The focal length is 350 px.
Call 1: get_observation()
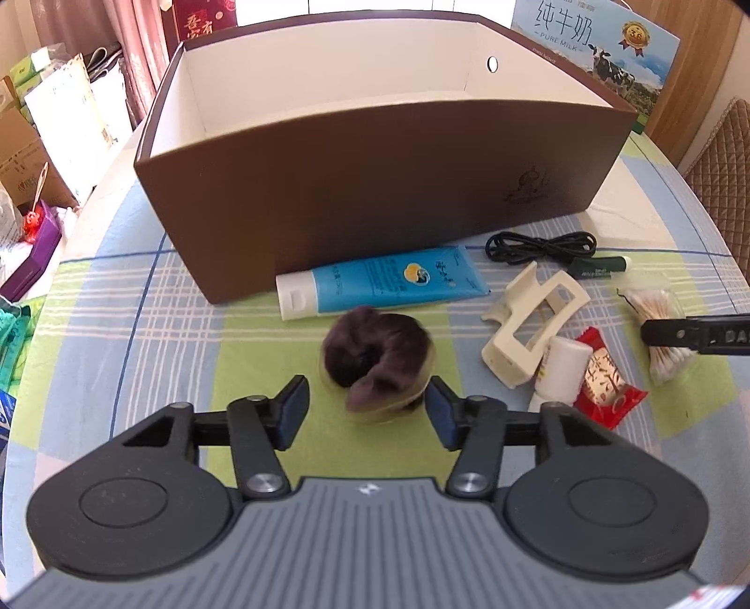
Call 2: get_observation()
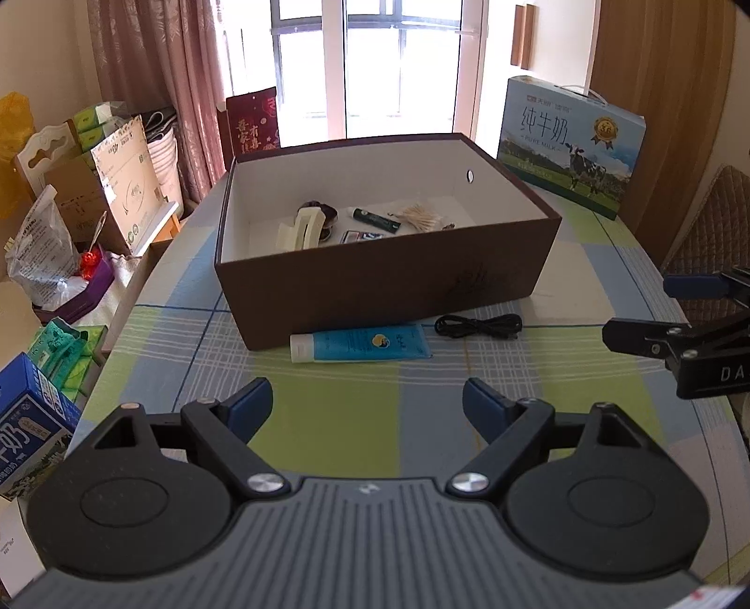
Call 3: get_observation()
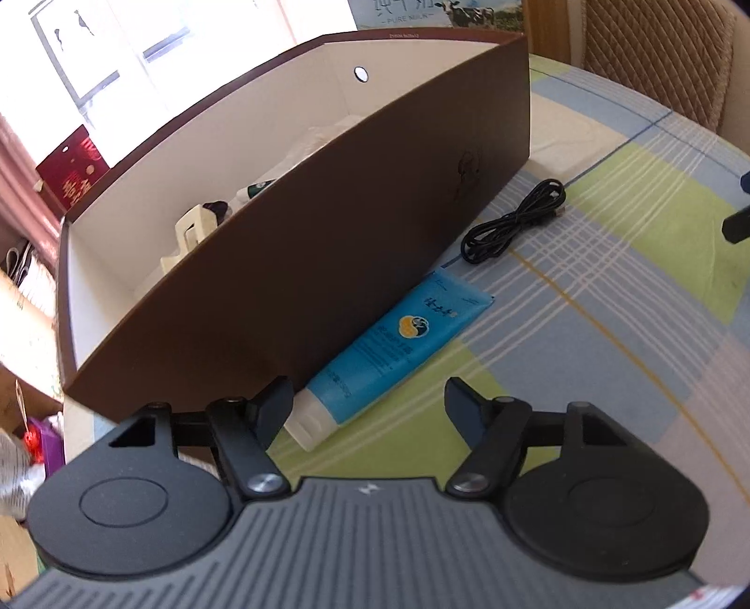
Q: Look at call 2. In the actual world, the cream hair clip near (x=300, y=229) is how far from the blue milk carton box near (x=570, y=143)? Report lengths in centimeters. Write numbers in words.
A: Fifty-one centimetres.
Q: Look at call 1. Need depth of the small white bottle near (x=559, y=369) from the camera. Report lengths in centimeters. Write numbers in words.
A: Sixteen centimetres.
